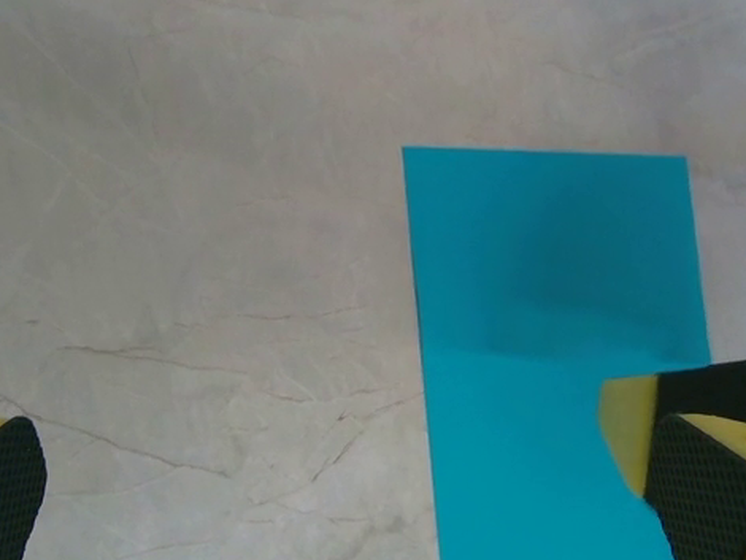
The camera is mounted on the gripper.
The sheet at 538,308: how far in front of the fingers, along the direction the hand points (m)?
The sheet at 538,308 is 0.135 m ahead.
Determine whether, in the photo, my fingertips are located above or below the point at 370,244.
The fingertips appear below the point at 370,244 in the photo.
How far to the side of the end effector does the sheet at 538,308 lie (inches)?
3.1 in to the right, more or less.
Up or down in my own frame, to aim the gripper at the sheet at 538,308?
You'd move down.
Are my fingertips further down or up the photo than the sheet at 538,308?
The fingertips are further down in the photo.
